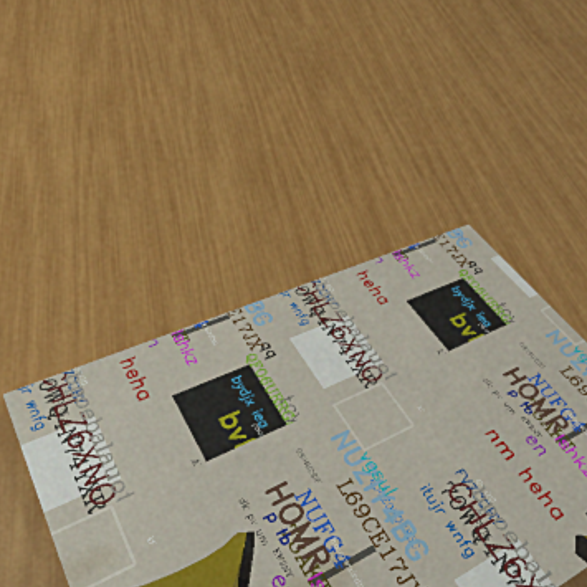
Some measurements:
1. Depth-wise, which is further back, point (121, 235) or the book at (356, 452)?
Point (121, 235).
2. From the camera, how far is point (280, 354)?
9.7 inches.
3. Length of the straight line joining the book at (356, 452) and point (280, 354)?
2.0 inches.
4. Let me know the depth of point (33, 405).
8.7 inches.
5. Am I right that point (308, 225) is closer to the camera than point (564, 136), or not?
Yes.
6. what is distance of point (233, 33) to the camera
17.7 inches.
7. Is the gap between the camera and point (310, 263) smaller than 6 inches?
No.
